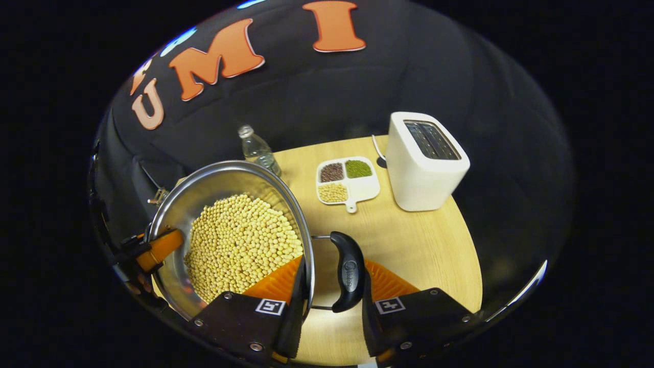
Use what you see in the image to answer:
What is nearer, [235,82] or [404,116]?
[404,116]

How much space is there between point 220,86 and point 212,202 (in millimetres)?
455

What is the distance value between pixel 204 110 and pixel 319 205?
569mm

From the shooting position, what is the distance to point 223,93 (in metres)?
0.375

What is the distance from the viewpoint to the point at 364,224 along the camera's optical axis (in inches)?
13.02

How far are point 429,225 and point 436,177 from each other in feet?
0.456

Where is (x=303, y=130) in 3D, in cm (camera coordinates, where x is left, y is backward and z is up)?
(8.7, -55.9, 23.7)

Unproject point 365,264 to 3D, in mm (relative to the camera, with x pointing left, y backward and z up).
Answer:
(-31, -121, -73)

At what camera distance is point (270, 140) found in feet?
1.900

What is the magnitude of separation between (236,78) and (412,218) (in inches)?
26.06

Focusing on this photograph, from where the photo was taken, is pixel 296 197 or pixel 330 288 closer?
pixel 330 288

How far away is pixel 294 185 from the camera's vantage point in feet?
1.486

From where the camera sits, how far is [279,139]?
22.85 inches

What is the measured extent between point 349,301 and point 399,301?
46 millimetres

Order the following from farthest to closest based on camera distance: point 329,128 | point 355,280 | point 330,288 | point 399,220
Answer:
point 329,128, point 399,220, point 330,288, point 355,280

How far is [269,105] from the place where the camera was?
45.8cm

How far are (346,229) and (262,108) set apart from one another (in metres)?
0.495

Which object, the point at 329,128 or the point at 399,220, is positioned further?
the point at 329,128

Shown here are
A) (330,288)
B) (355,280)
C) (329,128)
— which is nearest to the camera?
(355,280)

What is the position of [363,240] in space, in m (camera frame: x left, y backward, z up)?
(-0.071, -0.307, -0.121)

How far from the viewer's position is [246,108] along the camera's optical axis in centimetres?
44.9

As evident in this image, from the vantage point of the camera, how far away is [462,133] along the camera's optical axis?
1.726ft

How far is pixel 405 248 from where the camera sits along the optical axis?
0.890ft
